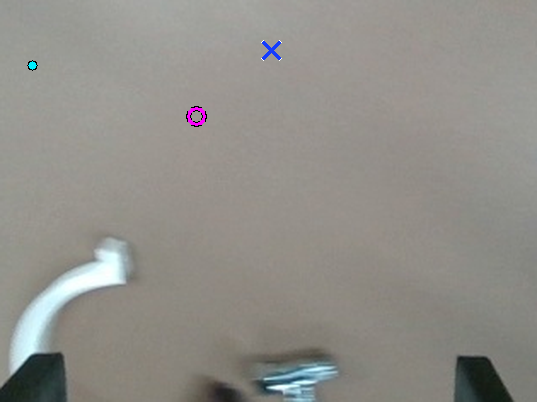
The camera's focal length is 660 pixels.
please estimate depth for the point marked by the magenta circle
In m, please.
Approx. 0.480 meters.
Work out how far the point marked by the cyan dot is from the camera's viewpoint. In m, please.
Approx. 0.485 meters.
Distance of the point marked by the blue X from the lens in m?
Approx. 0.464 meters.
